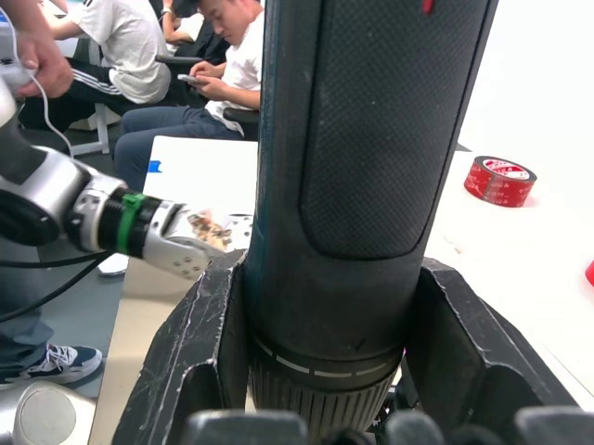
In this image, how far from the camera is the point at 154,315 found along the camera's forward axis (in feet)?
1.010

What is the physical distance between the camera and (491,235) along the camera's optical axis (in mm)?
540

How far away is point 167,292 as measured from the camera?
0.333 m

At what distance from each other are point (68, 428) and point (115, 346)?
0.665 ft

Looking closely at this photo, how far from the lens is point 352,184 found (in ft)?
0.187

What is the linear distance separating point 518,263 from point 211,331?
524mm

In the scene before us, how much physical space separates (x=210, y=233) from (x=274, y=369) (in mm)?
244

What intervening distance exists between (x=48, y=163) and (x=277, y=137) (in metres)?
0.297

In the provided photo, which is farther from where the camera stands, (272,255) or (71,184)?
(71,184)

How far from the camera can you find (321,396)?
0.076 metres

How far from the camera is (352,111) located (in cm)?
5.3

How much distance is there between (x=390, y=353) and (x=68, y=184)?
297 mm

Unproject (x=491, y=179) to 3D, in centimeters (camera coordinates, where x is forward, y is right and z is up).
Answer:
(62.5, 33.6, 7.3)

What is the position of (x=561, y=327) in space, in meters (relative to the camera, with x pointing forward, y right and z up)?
(0.384, 0.283, -0.113)

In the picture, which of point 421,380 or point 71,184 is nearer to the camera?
point 421,380

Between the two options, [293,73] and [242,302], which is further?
[242,302]

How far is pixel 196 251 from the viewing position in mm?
303

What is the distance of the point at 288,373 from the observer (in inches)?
2.94

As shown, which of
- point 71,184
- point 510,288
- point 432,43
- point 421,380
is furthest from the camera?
point 510,288

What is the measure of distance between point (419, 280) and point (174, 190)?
475 millimetres

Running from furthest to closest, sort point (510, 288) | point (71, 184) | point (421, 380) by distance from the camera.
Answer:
point (510, 288), point (71, 184), point (421, 380)

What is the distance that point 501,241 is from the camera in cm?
52.8

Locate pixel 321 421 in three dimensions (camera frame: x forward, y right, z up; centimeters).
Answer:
(8.1, 0.6, -4.5)
